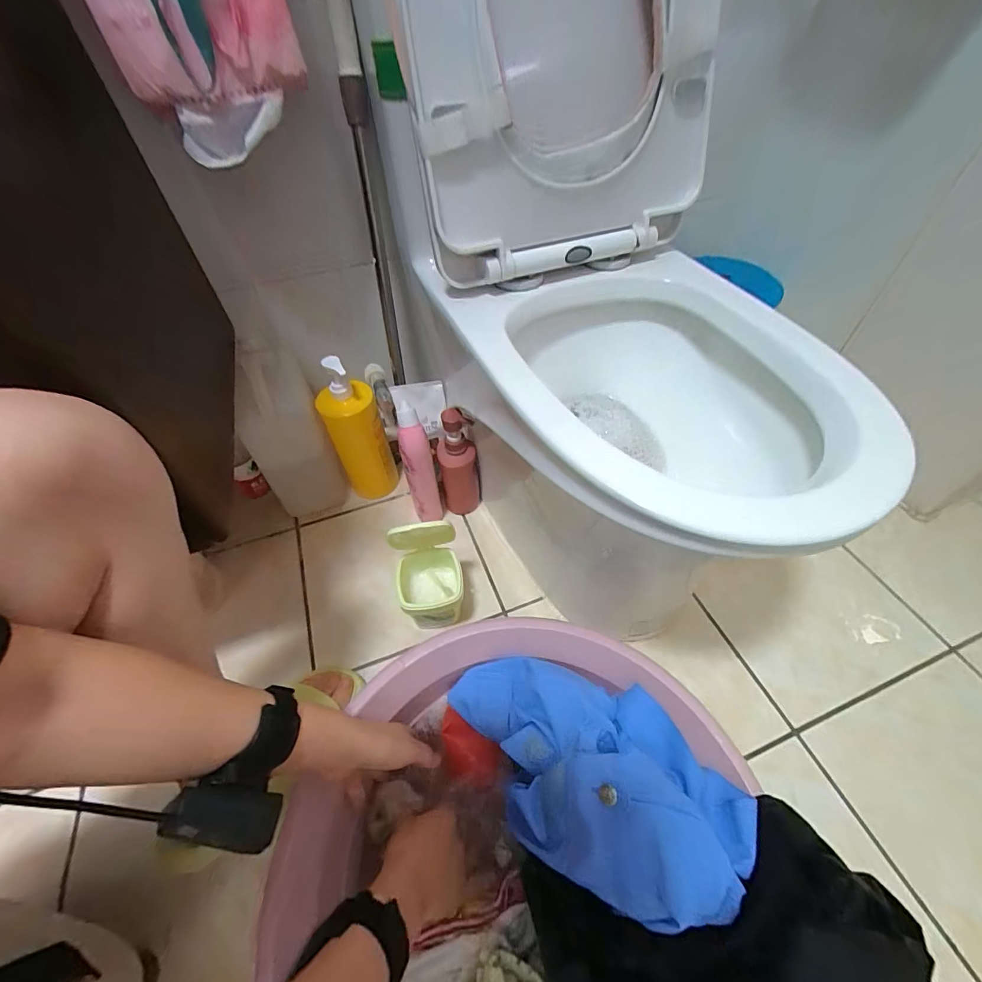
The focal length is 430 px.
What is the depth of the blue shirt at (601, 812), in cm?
41.1
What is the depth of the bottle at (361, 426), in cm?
75.7
